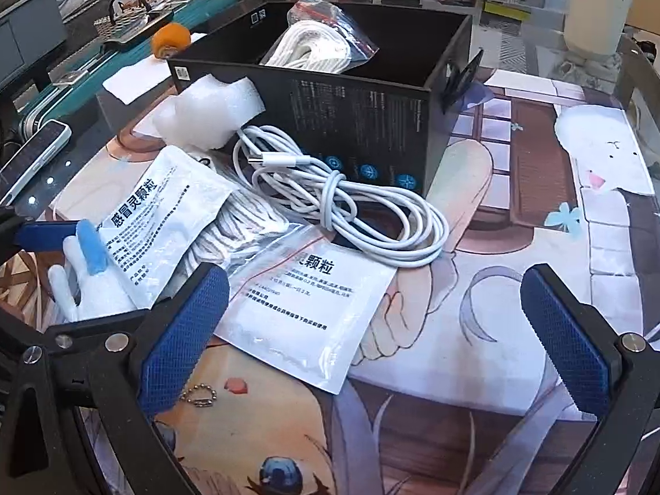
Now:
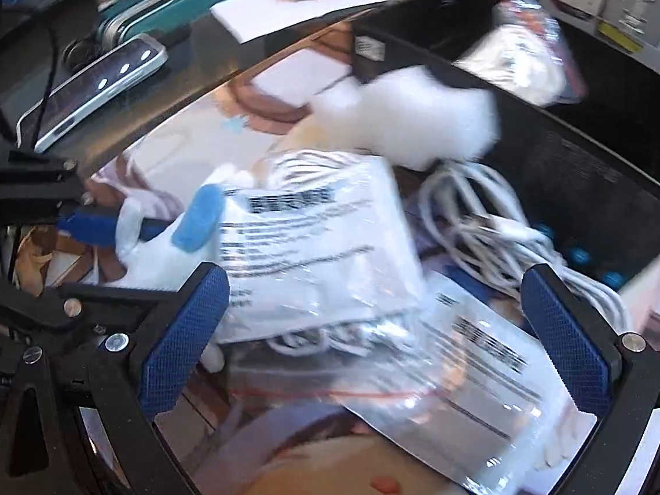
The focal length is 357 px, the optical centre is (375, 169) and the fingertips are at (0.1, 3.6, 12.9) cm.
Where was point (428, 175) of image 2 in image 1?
[232, 147]
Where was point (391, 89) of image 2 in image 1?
[188, 96]
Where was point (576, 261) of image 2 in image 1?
[368, 176]
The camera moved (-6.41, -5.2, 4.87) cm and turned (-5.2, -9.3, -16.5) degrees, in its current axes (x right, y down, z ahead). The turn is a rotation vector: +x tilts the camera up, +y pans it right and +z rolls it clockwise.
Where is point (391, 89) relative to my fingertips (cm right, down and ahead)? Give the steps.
Match in image 1: (188, 96)
Lens distortion: too large to triangulate
Depth ≈ 14.0 cm
Right of the camera = (x − centre x) × depth / focal length = (391 − 375) × 14.0 / 357 = 0.6 cm
Down from the camera = (y − centre y) × depth / focal length = (89 − 169) × 14.0 / 357 = -3.1 cm
Offset = (right, down, depth) − fingertips = (0.6, -3.1, 14.0) − (0.1, 3.6, 12.9) = (0.5, -6.7, 1.1) cm
Between the fingers? no
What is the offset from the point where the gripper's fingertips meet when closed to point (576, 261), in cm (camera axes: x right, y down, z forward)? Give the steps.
Match in image 1: (368, 176)
Lens distortion: too large to triangulate
Depth ≈ 14.2 cm
Right of the camera ≈ 9.3 cm
Down from the camera ≈ 4.3 cm
Offset = (right, down, depth) − fingertips = (9.3, 4.3, 14.2) − (0.1, 3.6, 12.9) = (9.2, 0.7, 1.3) cm
Between the fingers? no
